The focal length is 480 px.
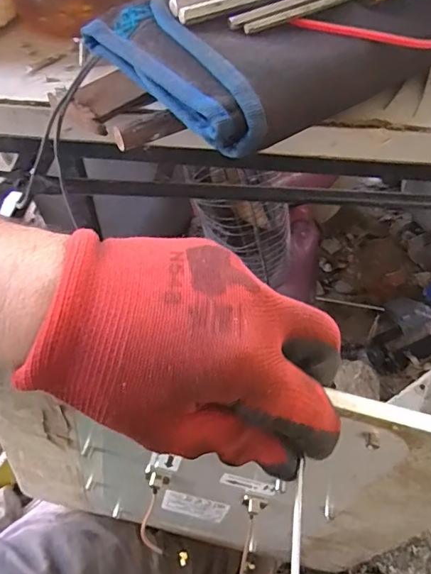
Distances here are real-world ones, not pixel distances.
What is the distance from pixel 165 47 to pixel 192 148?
0.082 metres

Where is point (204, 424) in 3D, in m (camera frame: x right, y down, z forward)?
(-0.004, 0.056, 0.198)

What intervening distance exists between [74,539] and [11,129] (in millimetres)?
340

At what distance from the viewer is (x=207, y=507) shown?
1.236 feet

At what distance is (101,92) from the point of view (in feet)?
1.103

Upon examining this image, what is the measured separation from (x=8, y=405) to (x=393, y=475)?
23.3 centimetres

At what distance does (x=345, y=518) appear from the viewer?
13.35 inches

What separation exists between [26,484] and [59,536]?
55mm

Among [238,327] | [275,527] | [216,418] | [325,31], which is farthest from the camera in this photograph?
[275,527]

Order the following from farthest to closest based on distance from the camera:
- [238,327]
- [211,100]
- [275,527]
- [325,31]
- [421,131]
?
[275,527], [421,131], [325,31], [211,100], [238,327]

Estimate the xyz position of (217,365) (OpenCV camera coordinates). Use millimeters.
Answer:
(1, 28, 171)

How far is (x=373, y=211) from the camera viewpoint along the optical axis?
53.86 inches

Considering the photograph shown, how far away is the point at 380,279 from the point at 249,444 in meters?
1.034

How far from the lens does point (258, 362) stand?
0.175 m

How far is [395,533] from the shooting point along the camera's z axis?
34.1 cm

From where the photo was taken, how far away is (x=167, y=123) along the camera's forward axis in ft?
0.991

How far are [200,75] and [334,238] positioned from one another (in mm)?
1072

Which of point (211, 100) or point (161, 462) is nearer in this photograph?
point (211, 100)

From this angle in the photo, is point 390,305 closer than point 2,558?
No

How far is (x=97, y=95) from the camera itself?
33.1cm

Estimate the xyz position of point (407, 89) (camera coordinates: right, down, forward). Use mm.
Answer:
(142, -147, 350)

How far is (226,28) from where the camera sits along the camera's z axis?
27.9 cm
